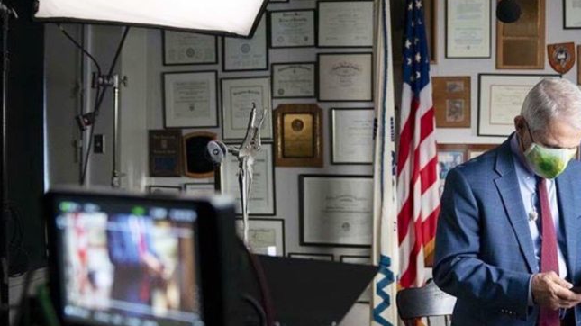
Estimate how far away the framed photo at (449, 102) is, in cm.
371.5
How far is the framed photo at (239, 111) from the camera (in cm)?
393.2
